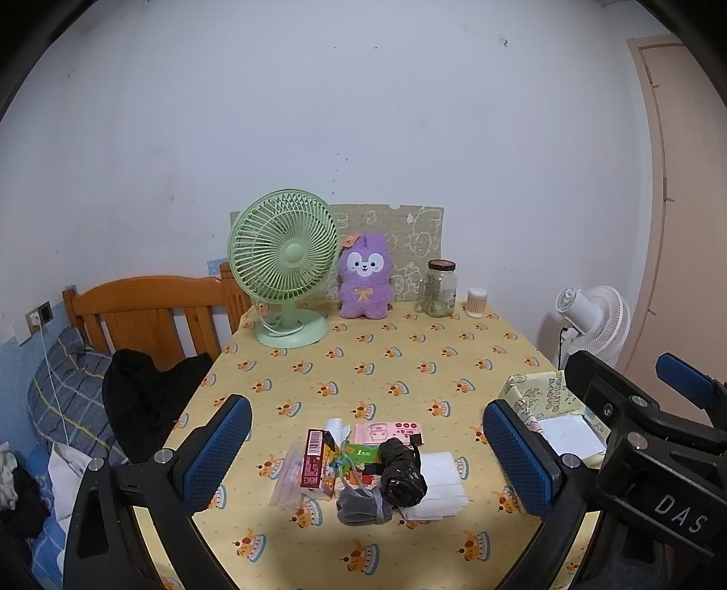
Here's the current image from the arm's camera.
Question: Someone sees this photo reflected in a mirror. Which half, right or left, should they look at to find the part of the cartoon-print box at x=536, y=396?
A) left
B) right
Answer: A)

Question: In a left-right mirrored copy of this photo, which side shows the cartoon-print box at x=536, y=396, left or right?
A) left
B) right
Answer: A)

